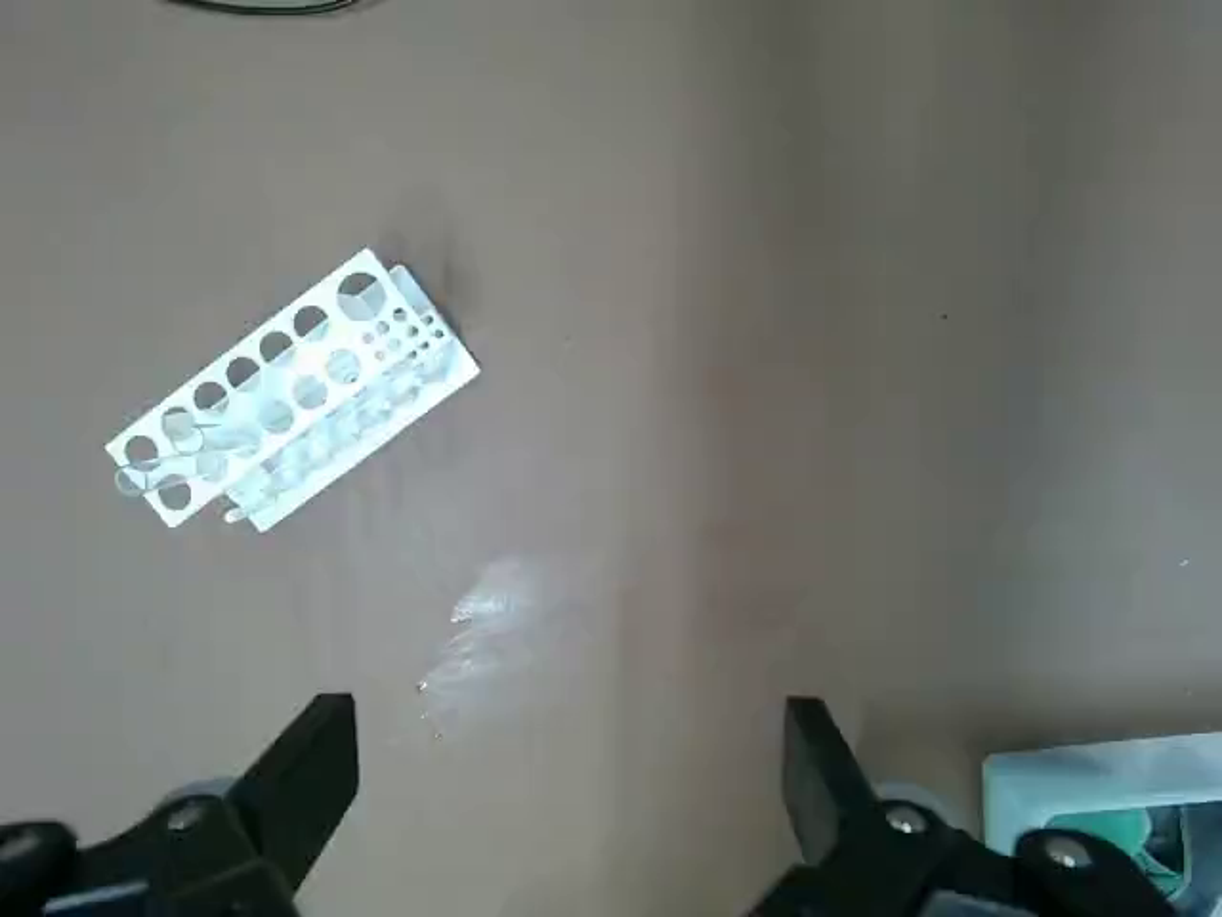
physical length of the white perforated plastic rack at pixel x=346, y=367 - 238 mm.
